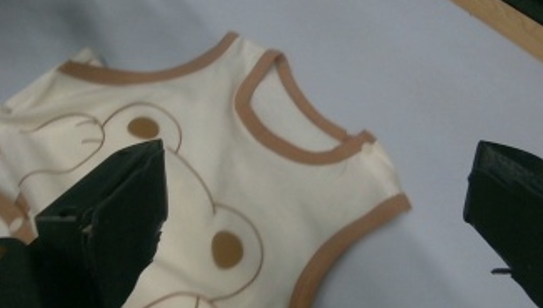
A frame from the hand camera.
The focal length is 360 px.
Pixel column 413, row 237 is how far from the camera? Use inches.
9.6
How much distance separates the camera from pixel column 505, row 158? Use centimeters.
7.9
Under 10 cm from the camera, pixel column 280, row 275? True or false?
False.
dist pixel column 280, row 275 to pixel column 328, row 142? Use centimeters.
10.8
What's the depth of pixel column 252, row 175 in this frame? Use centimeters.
26.0
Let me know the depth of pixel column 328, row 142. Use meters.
0.280
